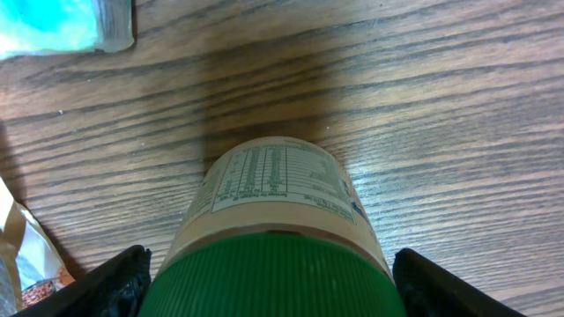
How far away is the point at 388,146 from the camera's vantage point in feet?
0.392

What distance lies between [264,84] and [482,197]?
0.363ft

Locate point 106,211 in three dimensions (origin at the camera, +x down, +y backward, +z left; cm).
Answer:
(2.6, -13.5, 8.2)

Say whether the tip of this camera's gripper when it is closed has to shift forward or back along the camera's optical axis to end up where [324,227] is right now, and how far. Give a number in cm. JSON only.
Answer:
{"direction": "back", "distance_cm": 2.8}

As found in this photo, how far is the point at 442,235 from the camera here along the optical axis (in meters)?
0.139

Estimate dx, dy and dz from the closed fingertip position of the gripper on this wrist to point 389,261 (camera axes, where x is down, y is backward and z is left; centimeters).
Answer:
(1.9, -5.2, -5.7)

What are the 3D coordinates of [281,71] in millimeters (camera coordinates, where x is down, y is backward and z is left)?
(-32, -107, -1)

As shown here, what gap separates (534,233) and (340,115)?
0.116m

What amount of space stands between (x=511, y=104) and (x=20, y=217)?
0.218 metres

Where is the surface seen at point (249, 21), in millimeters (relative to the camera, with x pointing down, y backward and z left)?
(-47, -100, 10)

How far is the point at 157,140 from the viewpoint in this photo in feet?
0.390

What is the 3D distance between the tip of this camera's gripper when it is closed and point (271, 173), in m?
0.032

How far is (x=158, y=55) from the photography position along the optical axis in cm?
10.5

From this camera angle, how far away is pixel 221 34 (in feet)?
0.333

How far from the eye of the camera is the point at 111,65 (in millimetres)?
106

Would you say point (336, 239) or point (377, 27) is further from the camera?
point (377, 27)

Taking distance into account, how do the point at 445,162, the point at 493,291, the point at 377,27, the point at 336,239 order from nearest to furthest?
the point at 336,239 < the point at 377,27 < the point at 445,162 < the point at 493,291

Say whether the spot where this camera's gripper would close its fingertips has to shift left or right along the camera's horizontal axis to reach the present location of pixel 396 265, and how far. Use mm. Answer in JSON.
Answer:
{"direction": "right", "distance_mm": 39}

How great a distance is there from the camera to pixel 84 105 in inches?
4.44

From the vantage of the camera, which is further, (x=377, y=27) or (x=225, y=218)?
(x=377, y=27)

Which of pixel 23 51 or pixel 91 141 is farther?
pixel 91 141

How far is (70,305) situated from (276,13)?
0.100m

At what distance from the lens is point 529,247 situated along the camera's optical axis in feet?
0.465

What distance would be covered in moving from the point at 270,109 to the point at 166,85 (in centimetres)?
4.1

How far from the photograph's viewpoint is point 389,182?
127 millimetres

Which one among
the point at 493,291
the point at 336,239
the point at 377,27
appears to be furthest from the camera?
the point at 493,291

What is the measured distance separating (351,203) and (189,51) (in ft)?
0.255
